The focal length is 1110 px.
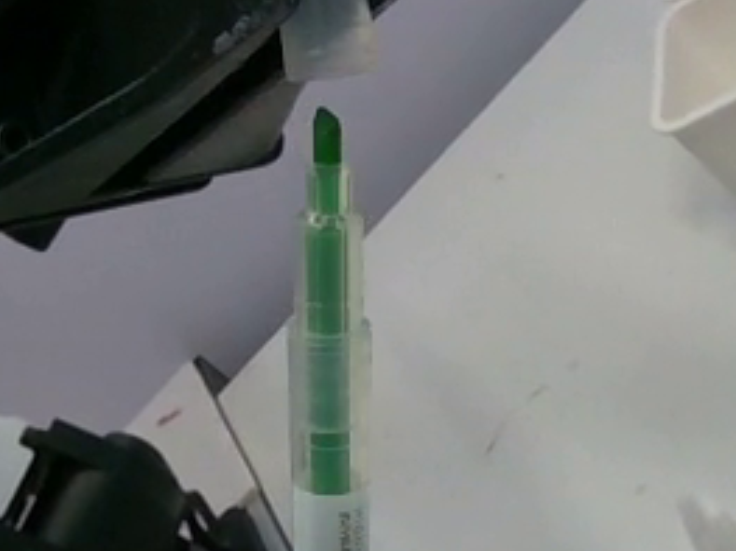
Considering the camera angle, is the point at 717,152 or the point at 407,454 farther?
the point at 407,454

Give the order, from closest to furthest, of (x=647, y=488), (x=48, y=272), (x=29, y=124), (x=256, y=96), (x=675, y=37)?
(x=256, y=96), (x=29, y=124), (x=647, y=488), (x=675, y=37), (x=48, y=272)

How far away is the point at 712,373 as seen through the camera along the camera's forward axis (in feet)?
1.490

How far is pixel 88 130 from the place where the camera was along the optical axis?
0.146 m

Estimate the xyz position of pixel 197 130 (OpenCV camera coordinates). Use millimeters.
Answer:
(-23, -19, 153)

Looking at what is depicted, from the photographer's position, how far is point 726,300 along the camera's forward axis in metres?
0.478

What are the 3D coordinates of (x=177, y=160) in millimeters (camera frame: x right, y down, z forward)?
(-28, -16, 164)

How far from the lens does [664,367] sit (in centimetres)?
47.5

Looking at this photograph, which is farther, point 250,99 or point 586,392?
point 586,392

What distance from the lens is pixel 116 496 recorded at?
465 millimetres

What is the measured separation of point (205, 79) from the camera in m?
0.132

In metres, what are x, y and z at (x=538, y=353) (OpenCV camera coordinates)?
(0.083, 0.039, 0.543)

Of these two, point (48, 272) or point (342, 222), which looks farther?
point (48, 272)

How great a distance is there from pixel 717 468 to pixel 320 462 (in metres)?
0.330

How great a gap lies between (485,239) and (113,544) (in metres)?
0.291

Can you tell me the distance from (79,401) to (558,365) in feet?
1.271

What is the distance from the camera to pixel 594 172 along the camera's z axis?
2.019 feet

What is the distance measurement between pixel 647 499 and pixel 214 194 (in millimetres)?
419

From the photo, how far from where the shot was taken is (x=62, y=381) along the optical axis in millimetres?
766

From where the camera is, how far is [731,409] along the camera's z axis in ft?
1.422

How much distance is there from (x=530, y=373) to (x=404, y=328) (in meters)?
0.122

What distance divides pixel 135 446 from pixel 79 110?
35.0cm

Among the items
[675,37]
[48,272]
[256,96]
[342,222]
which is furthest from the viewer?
[48,272]
